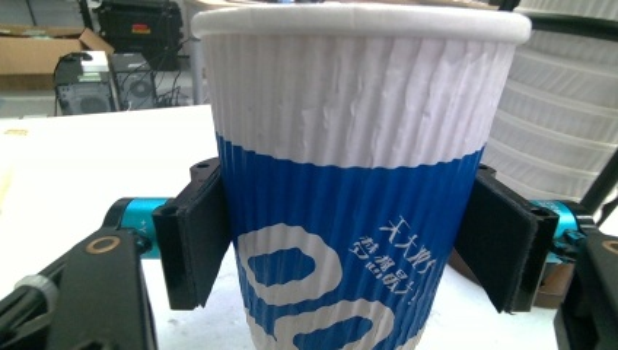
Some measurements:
Relative to the camera, pixel (306, 244) sits at a depth of 0.07 m.
Pixel (50, 37) appears at a camera distance of 1.84 m.
Given pixel (146, 57) and pixel (32, 59), the farther one from the lens is pixel (146, 57).
Of pixel (248, 242) and pixel (91, 110), the more remote from the camera is pixel (91, 110).
Pixel (32, 59) lies at a distance from pixel (306, 244) of about 2.41 m.
